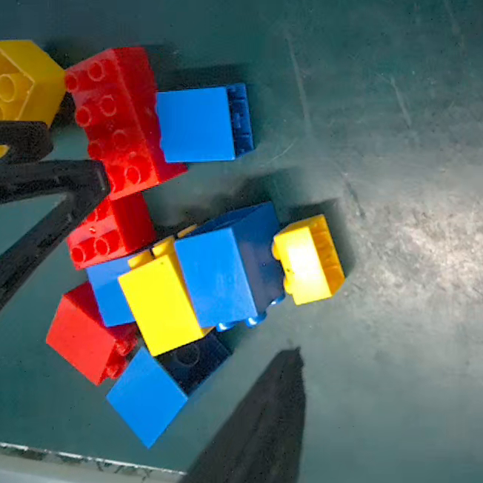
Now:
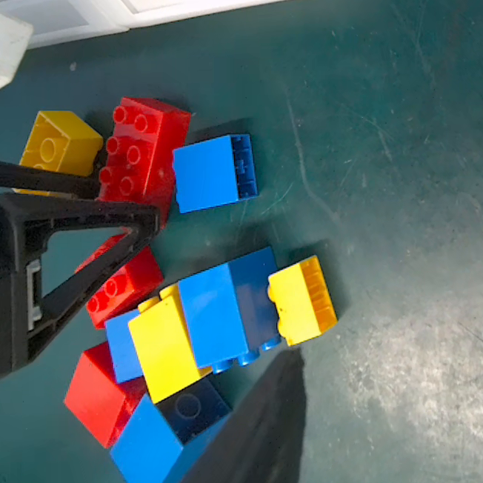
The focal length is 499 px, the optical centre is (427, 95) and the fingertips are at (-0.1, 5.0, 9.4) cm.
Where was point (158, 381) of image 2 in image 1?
[156, 336]
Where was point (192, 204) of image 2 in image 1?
[179, 156]
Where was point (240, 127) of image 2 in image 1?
[235, 74]
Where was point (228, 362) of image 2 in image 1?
[234, 323]
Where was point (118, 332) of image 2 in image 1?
[106, 284]
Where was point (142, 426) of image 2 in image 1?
[140, 375]
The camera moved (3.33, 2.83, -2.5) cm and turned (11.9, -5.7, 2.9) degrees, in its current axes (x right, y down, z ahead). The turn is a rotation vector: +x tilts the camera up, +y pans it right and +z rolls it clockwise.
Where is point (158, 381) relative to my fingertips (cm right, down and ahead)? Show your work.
Match in image 1: (156, 336)
Lens distortion: small
Without the rotation = (156, 336) rotated by (-11.9, 5.7, -2.9) degrees = (202, 478)
Shift in y = 478 - 381 = 97 px
Pixels from centre = 478 - 95 = 383 px
Depth = (focal length * move down - pixels from centre * move ahead) / shift = (499 * 2.83 - 383 * (-2.5)) / 97 = (1412.17 - (-957.5)) / 97 = 2369.67 / 97 = 24.4 cm
Right of the camera ≈ -13.2 cm
Down from the camera ≈ 13.2 cm
Offset = (right, down, depth) - fingertips = (-13.2, 13.2, 24.4) - (-0.1, 5.0, 9.4) = (-13.1, 8.2, 15.0) cm
Between the fingers? no
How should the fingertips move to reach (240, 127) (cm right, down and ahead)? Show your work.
Match in image 1: (235, 74)
Lens distortion: small
Without the rotation = (235, 74) rotated by (-11.9, 5.7, -2.9) degrees = (290, 186)
Shift in y = 186 - 127 = 59 px
Pixels from centre = 186 - 95 = 91 px
Depth = (focal length * move down - pixels from centre * move ahead) / shift = (499 * 2.83 - 91 * (-2.5)) / 59 = (1412.17 - (-227.5)) / 59 = 1639.67 / 59 = 27.8 cm
Right of the camera = (x - centre x) * depth / focal length = (240 - 427) * 27.8 / 499 = -10.4 cm
Down from the camera = (y - centre y) * depth / focal length = (127 - 95) * 27.8 / 499 = 1.8 cm
Offset = (right, down, depth) - fingertips = (-10.4, 1.8, 27.8) - (-0.1, 5.0, 9.4) = (-10.3, -3.2, 18.4) cm
Between the fingers? no
